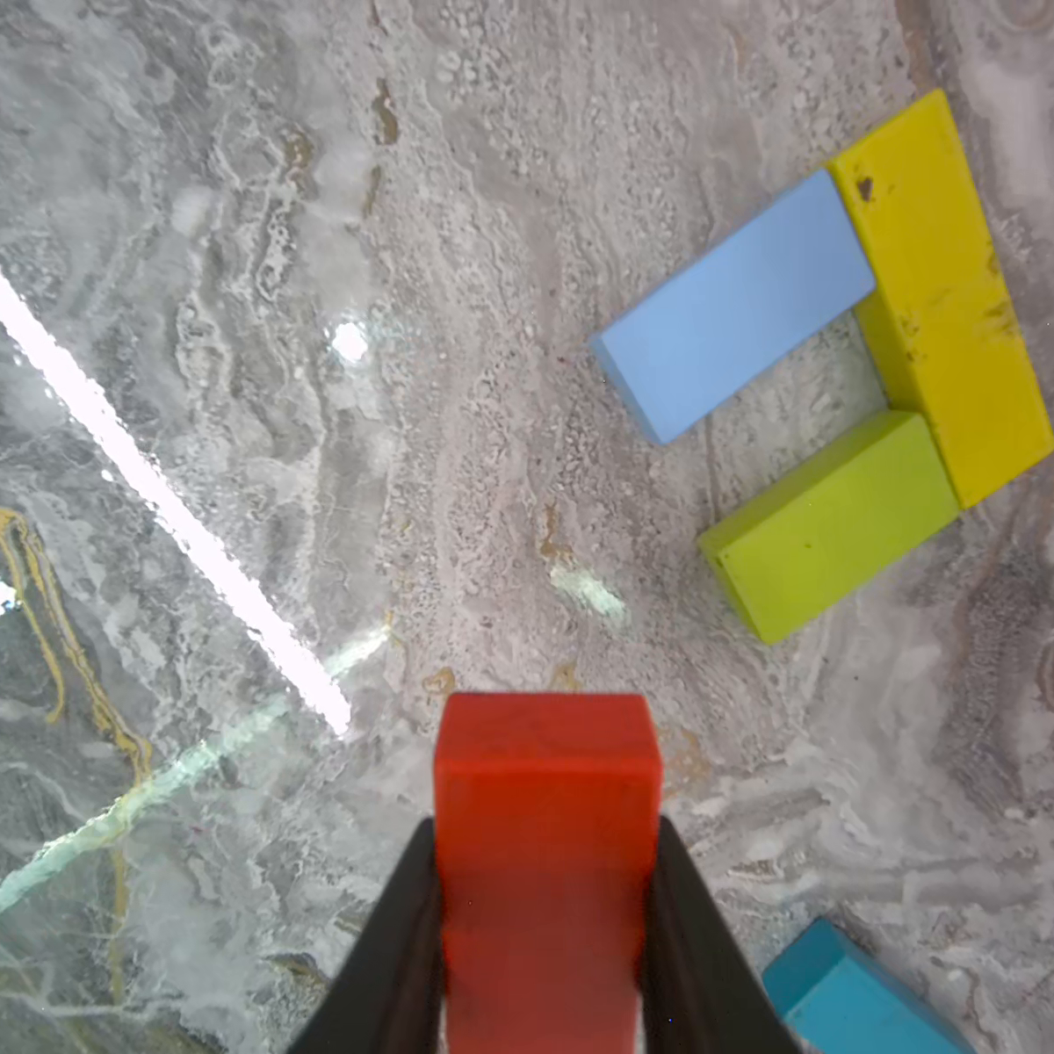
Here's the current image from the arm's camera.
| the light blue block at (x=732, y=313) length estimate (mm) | 62 |
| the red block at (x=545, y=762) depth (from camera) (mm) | 76 |
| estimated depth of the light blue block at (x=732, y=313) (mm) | 133 |
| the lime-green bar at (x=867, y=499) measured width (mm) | 32 |
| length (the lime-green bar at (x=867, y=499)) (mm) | 61 |
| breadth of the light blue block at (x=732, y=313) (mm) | 28 |
